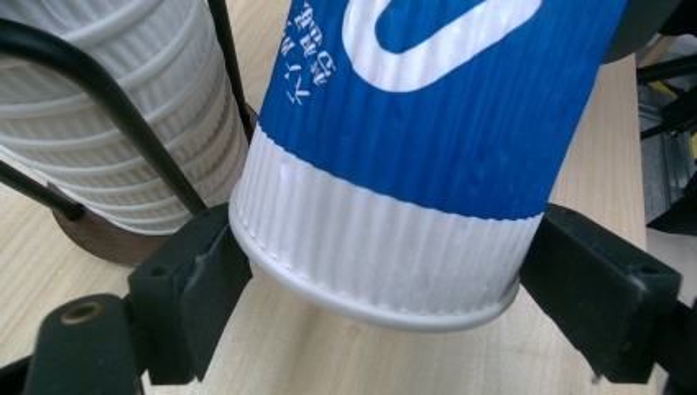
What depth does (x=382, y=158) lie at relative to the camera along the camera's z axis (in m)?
0.064

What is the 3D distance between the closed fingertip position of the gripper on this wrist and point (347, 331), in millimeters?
80

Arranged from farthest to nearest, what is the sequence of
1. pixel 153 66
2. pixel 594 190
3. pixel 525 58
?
pixel 594 190, pixel 153 66, pixel 525 58

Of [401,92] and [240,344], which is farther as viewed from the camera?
[240,344]

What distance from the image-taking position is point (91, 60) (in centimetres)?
7.3

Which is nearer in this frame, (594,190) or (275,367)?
(275,367)

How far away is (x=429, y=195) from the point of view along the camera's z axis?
0.065 metres

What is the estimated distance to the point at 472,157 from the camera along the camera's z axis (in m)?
0.063

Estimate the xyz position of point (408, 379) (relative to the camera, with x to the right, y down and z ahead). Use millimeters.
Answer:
(27, 84, 164)

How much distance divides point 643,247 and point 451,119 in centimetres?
21.6

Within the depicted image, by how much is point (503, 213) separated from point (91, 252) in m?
0.177

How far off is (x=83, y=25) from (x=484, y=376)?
0.193 meters

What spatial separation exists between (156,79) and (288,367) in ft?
0.423

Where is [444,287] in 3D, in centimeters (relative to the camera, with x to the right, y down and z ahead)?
(1.9, 1.8, 7.2)

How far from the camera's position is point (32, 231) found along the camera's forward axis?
0.172m

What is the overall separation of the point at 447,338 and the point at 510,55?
0.149 metres

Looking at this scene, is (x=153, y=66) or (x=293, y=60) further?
(x=153, y=66)

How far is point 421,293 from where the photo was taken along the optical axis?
71 mm

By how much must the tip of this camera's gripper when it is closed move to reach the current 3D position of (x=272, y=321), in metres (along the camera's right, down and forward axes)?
(-0.046, 0.051, 0.054)

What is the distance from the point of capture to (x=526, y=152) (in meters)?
0.066

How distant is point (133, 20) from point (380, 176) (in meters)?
0.068

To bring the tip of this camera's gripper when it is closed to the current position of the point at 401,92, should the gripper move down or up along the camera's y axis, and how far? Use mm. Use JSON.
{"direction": "up", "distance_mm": 25}

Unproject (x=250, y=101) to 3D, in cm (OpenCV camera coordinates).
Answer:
(-6.1, -5.9, 22.0)

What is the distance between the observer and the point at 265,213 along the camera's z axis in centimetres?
7.6

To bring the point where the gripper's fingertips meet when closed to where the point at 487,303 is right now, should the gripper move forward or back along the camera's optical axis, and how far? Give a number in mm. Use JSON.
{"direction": "back", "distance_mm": 35}

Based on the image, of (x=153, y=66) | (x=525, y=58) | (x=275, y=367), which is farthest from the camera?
(x=275, y=367)

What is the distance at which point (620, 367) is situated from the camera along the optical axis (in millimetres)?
66
